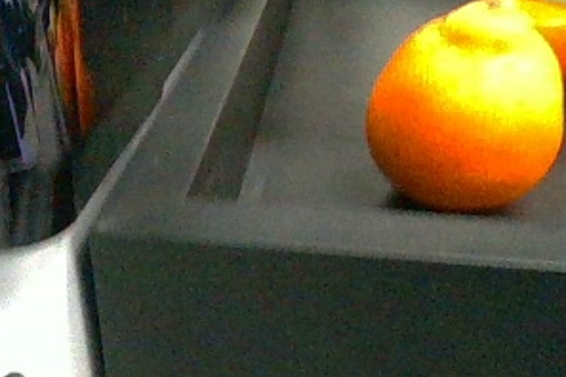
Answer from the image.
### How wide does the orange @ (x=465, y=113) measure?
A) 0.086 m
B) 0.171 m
A)

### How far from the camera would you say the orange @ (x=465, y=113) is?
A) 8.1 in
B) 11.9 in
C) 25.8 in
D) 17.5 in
B)

